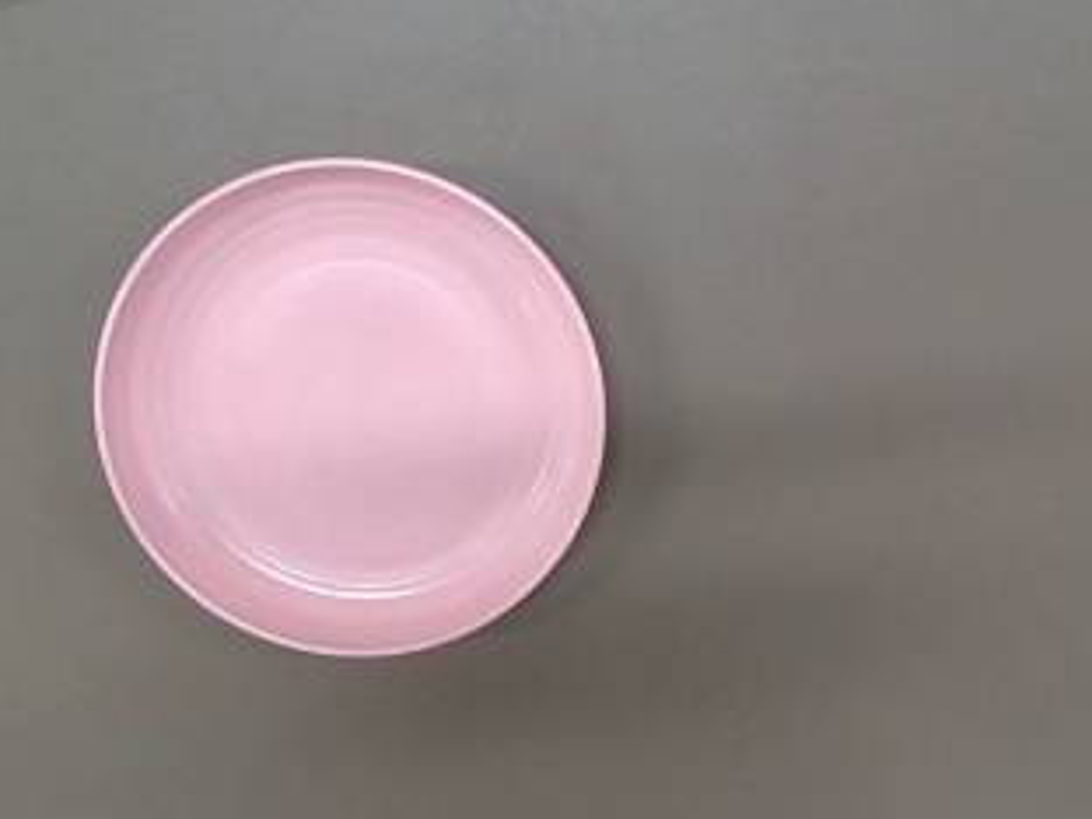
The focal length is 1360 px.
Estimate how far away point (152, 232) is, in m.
0.532
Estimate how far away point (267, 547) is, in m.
0.557
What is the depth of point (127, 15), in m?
0.512
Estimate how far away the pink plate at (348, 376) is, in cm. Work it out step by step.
Physical span ≈ 19.6 cm
Edge pixels: (96, 407), (603, 407)
Span in pixels = 603 - 96 = 507 px
Depth = focal length · physical span / span in pixels = 1360 · 19.6 / 507 = 52.6 cm
